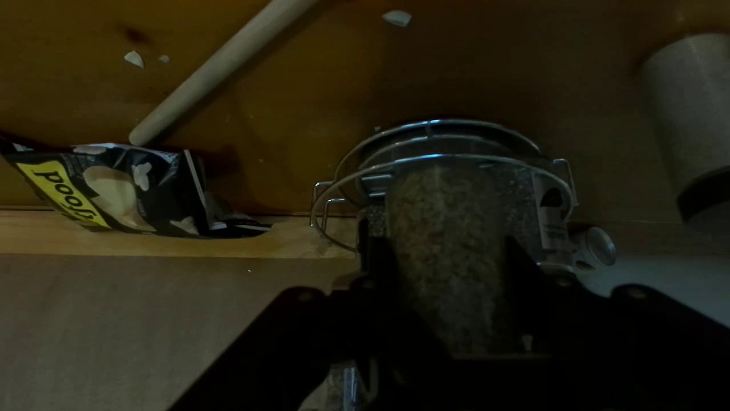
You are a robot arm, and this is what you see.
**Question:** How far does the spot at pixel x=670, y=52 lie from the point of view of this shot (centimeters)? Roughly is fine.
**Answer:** 21 cm

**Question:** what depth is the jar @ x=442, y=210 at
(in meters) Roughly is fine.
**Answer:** 0.17 m

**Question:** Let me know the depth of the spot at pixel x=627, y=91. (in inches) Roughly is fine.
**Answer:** 9 in

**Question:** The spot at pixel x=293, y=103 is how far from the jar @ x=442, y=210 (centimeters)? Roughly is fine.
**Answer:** 13 cm

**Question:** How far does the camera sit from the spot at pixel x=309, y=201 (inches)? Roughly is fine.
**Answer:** 15 in

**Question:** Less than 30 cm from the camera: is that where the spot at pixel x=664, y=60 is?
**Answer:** Yes

